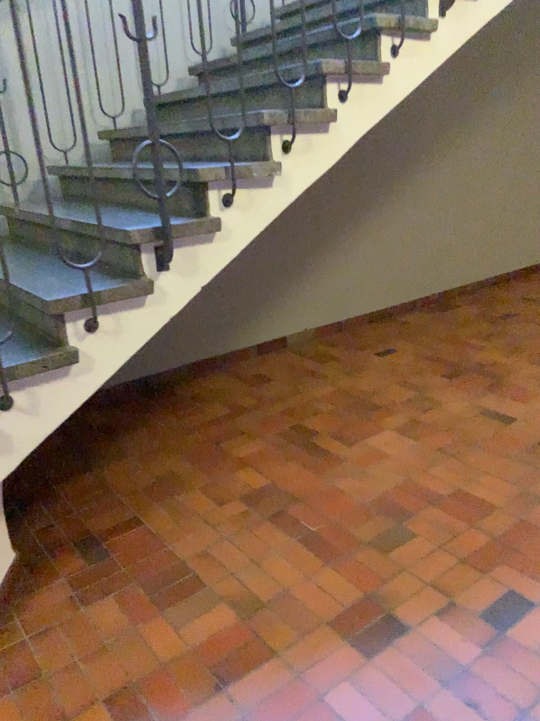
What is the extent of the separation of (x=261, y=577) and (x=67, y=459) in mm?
1406

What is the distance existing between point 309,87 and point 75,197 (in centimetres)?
116

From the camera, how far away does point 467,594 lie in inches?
82.5

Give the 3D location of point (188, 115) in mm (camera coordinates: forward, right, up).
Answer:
(2871, -386, 1136)

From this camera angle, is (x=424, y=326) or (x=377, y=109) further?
(x=424, y=326)

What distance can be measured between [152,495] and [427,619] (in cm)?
135

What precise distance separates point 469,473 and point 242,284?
2.20 m

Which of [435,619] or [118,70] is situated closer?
[435,619]

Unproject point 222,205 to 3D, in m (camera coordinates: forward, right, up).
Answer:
(2.17, -0.17, 0.53)

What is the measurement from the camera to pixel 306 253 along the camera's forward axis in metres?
4.69

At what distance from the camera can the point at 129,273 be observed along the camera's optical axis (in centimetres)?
210

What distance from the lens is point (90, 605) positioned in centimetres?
214

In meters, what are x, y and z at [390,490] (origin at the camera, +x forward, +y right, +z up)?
(2.73, 0.56, -0.63)

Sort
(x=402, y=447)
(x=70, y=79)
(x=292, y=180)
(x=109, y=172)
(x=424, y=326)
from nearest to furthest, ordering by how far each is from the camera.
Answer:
1. (x=292, y=180)
2. (x=109, y=172)
3. (x=402, y=447)
4. (x=70, y=79)
5. (x=424, y=326)

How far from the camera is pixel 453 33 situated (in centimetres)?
259

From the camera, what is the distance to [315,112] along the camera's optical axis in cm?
232

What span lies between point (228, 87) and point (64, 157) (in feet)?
3.66

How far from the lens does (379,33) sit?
2.44 m

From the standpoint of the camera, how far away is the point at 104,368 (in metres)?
2.00

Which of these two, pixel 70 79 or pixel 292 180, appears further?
pixel 70 79

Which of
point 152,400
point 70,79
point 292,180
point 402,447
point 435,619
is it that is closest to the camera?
point 435,619

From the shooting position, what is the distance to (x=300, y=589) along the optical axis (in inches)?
85.4

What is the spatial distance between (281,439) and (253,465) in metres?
0.29
